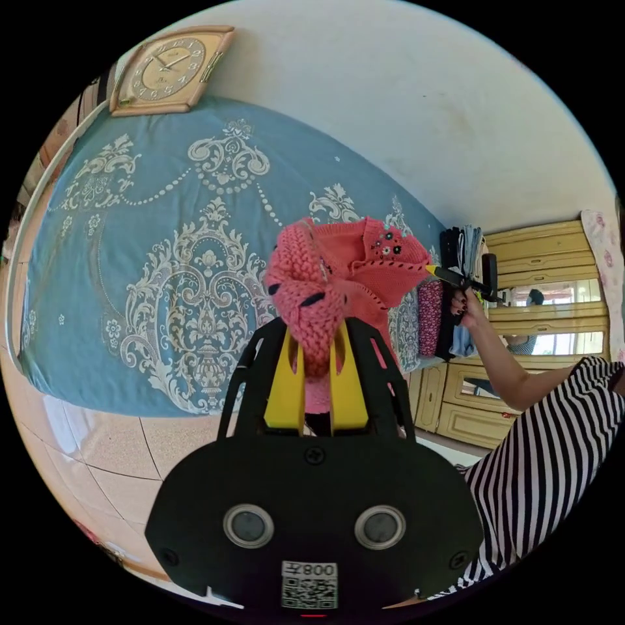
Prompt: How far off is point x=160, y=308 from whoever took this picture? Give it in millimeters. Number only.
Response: 296

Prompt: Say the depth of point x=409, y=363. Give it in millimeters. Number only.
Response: 774

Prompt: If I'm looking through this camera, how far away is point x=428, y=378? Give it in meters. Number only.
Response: 1.696

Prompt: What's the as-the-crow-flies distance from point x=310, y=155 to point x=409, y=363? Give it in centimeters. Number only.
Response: 95.8

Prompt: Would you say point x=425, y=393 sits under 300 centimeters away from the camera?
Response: yep

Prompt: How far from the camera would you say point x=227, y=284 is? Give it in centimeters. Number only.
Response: 38.0

